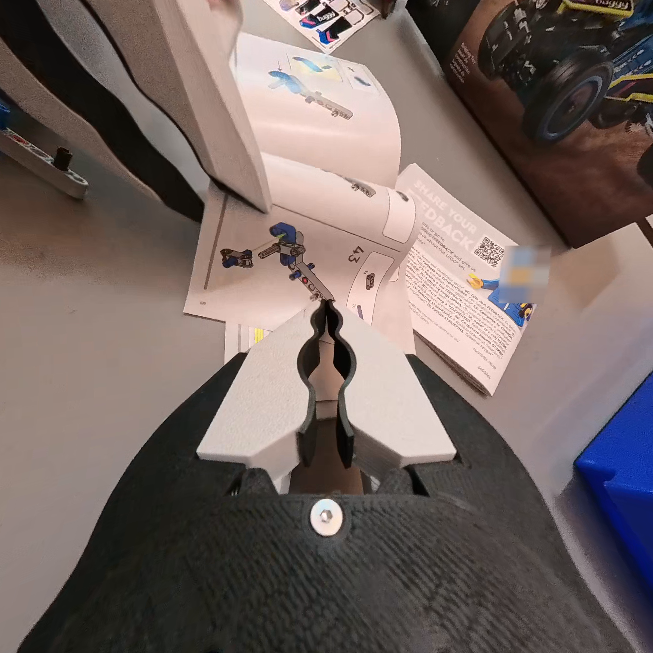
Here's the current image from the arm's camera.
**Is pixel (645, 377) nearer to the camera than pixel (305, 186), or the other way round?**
pixel (305, 186)

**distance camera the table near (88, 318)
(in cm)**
12.4

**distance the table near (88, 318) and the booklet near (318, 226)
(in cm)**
11.3

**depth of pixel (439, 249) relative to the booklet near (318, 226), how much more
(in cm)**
5.4

